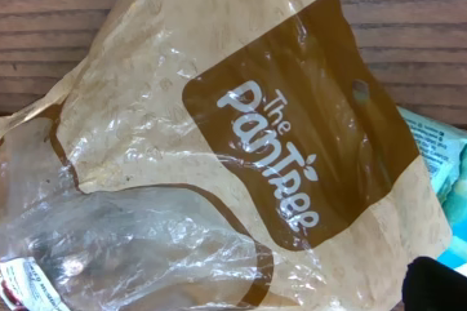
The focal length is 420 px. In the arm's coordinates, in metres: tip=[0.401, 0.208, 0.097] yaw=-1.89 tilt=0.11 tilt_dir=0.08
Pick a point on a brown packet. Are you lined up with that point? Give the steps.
Brown packet: at (203, 182)
Spot straight below the gripper: (210, 183)
Offset right in the image ~ -0.002 m
Offset up in the image ~ -0.001 m
Image right, in the arm's axes = (cos(yaw), sin(yaw)) = (cos(-1.89), sin(-1.89)) = (-0.314, -0.949)
Image up, in the arm's axes = (-sin(yaw), cos(yaw)) = (0.949, -0.314)
Move = offset right * image right + offset up * image up = -0.002 * (-0.314, -0.949) + (-0.001) * (0.949, -0.314) = (0.000, 0.002) m
Goal = tip + move = (0.401, 0.208) + (0.000, 0.002) = (0.401, 0.210) m
Length of the move = sqrt(0.000**2 + 0.002**2) = 0.002 m
Lined up (within 0.02 m)? 0.002 < 0.02, so yes
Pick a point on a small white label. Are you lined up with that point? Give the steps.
Small white label: at (29, 284)
Spot straight below the gripper: (210, 183)
Offset right in the image ~ -0.081 m
Offset up in the image ~ -0.066 m
Image right, in the arm's axes = (cos(yaw), sin(yaw)) = (cos(-1.89), sin(-1.89)) = (-0.314, -0.949)
Image up, in the arm's axes = (-sin(yaw), cos(yaw)) = (0.949, -0.314)
Move = offset right * image right + offset up * image up = -0.081 * (-0.314, -0.949) + (-0.066) * (0.949, -0.314) = (-0.037, 0.098) m
Goal = tip + move = (0.401, 0.208) + (-0.037, 0.098) = (0.364, 0.306) m
Length of the move = sqrt((-0.037)**2 + 0.098**2) = 0.105 m
Lined up (within 0.02 m)? 0.105 >= 0.02, so no
